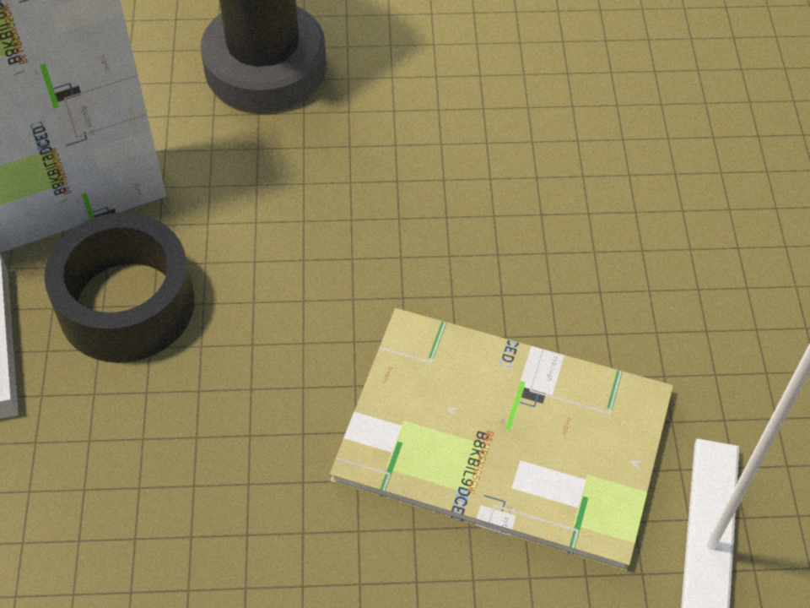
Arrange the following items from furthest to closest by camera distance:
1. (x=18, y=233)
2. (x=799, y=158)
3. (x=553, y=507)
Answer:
(x=799, y=158)
(x=18, y=233)
(x=553, y=507)

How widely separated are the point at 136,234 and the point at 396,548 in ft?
1.014

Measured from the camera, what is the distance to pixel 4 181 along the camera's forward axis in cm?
95.4

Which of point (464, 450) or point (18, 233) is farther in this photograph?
point (18, 233)

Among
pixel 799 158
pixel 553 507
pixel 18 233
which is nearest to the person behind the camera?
pixel 553 507

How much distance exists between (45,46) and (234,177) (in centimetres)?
22.4

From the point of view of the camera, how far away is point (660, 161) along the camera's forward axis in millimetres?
1071

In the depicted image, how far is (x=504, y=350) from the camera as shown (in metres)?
0.955

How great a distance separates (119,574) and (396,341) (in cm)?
25.8

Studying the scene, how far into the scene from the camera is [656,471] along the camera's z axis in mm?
915

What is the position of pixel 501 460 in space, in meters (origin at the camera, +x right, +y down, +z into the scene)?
(0.068, 0.110, 0.905)

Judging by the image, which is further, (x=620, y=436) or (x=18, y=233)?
(x=18, y=233)

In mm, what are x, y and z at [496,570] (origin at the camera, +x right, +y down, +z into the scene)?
(62, 180, 874)

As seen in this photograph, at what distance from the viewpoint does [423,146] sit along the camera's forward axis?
3.535 feet

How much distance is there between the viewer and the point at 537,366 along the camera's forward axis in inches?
37.30

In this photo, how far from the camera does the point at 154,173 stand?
101.8 cm

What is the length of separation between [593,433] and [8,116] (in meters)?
0.470

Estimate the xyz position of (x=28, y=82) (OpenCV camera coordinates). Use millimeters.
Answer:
(-260, -153, 889)

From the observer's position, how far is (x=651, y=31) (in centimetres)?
115.3

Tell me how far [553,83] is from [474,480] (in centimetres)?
39.2

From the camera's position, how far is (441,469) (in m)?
0.901

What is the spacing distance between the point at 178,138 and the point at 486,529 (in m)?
0.428

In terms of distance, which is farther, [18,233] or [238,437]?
[18,233]
